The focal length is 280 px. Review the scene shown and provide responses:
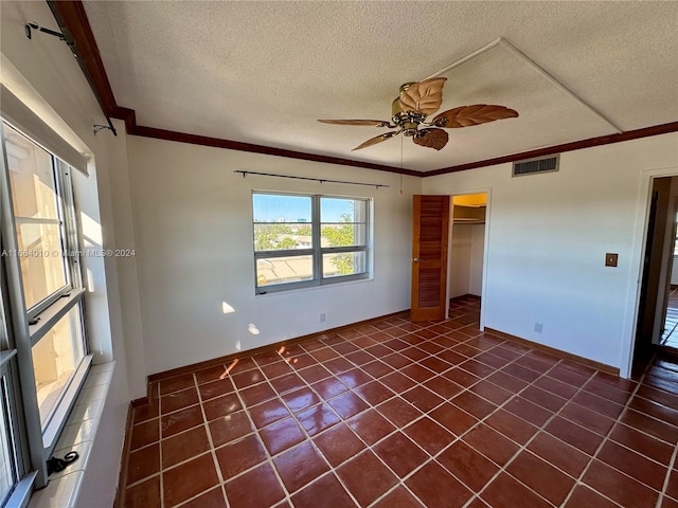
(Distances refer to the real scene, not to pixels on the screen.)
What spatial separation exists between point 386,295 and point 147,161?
335 cm

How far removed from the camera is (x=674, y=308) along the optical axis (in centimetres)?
461

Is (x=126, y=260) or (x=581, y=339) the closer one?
(x=126, y=260)

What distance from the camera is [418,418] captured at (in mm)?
2111

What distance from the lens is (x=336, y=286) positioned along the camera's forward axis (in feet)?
12.3

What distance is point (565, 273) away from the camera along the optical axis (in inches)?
120

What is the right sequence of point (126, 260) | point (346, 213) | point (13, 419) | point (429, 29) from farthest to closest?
point (346, 213) → point (126, 260) → point (429, 29) → point (13, 419)

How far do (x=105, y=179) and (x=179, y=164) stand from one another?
2.64 feet

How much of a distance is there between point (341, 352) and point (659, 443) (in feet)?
8.18

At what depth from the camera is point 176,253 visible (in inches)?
104

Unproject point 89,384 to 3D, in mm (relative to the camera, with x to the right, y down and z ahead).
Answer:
(-1342, 704, 1510)

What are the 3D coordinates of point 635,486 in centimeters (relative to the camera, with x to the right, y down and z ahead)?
(165, 130, 157)

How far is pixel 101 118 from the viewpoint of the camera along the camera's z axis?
185 cm

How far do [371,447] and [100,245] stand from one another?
215 cm

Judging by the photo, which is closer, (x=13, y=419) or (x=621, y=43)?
(x=13, y=419)

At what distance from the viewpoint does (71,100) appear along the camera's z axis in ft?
4.25

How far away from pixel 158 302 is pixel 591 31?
343cm

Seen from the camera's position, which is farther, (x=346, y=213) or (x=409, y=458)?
(x=346, y=213)

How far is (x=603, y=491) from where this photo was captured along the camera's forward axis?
1.54 metres

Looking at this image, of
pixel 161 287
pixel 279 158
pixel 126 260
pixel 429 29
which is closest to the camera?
pixel 429 29

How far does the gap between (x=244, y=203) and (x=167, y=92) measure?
125cm

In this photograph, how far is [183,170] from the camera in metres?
2.64

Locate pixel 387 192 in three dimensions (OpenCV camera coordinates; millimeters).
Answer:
(709, -912, 4129)
